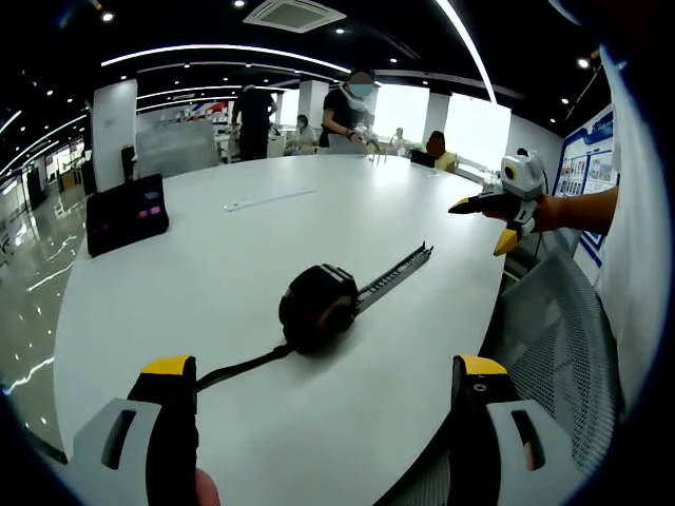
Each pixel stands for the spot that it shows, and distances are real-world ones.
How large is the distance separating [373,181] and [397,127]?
560.5 centimetres

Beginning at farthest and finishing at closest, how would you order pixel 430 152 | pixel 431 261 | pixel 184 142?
1. pixel 430 152
2. pixel 184 142
3. pixel 431 261

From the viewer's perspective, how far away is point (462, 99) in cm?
371.9

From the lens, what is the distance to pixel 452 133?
429.2 centimetres

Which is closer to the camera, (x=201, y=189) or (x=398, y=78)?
(x=201, y=189)

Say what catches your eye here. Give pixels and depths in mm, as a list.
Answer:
- case (319, 306): 196 mm

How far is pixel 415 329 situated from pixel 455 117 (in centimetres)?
591.5

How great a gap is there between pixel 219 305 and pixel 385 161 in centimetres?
157.3

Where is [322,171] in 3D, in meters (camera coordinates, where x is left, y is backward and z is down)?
(0.043, -0.992, -0.393)

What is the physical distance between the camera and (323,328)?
0.689ft

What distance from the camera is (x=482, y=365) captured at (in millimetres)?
83

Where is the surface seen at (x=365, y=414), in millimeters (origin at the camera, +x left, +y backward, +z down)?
(-34, -182, 161)

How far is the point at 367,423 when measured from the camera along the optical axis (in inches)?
6.84

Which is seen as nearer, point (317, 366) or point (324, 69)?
point (317, 366)

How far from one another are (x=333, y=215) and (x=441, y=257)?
281mm

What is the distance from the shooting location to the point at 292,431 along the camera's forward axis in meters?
0.160

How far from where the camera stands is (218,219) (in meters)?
0.486

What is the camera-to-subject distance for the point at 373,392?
8.02 inches
